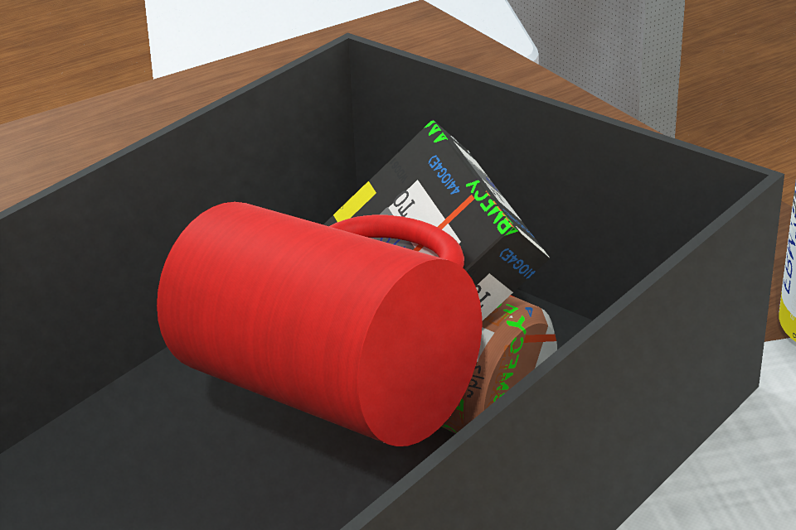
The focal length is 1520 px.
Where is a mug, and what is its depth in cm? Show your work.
Pixel: (326, 315)
Endpoints: (175, 243), (476, 360)
Span in the image = sqrt((476 - 175)^2 + (360 - 243)^2) = 323 px
Actual span: about 13.1 cm
Distance = focal length * actual span / span in the image = 1520 * 13.1 / 323 = 61.6 cm
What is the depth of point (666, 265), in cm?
61.8
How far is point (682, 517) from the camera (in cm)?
66.6
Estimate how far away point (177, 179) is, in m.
0.75
